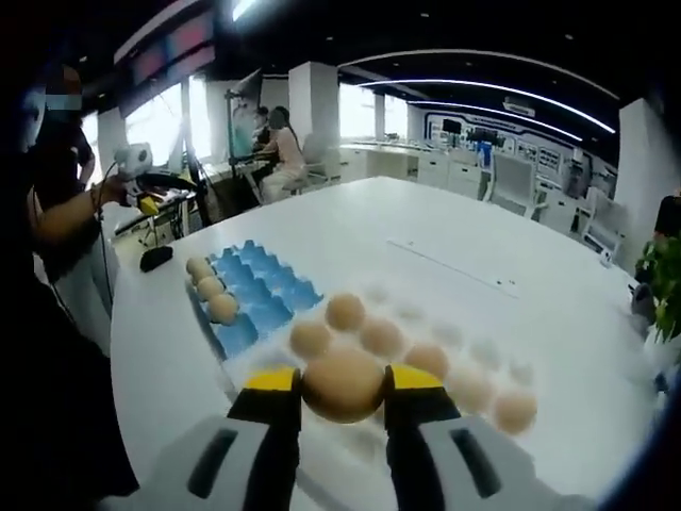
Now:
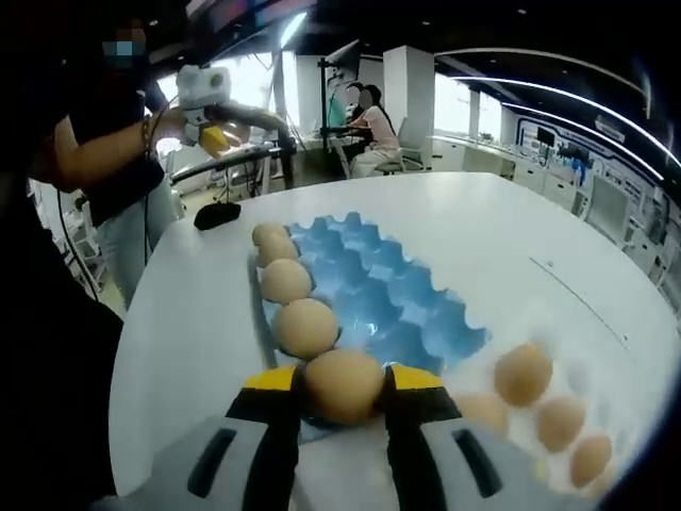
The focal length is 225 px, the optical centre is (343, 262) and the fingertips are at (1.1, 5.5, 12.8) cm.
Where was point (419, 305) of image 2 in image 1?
[307, 308]
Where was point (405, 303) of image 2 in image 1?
[296, 309]
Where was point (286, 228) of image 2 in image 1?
[207, 259]
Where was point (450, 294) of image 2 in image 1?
[324, 296]
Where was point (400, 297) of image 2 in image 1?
[293, 306]
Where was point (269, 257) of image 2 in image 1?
[199, 278]
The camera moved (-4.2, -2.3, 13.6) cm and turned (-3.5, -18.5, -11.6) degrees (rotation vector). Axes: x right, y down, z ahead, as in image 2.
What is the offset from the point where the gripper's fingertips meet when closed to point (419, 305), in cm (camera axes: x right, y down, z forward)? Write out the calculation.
In image 1: (307, 308)
Lens distortion: too large to triangulate
Depth ≈ 17.7 cm
Right of the camera ≈ 6.4 cm
Down from the camera ≈ 3.5 cm
Offset = (right, down, depth) - fingertips = (6.4, 3.5, 17.7) - (1.1, 5.5, 12.8) = (5.3, -2.0, 4.9) cm
Would the fingertips close on that exact spot? no
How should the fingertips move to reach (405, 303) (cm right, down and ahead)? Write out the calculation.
In image 1: (296, 309)
Lens distortion: too large to triangulate
Depth ≈ 17.4 cm
Right of the camera ≈ 5.0 cm
Down from the camera ≈ 3.3 cm
Offset = (right, down, depth) - fingertips = (5.0, 3.3, 17.4) - (1.1, 5.5, 12.8) = (3.9, -2.2, 4.6) cm
Would the fingertips close on that exact spot? no
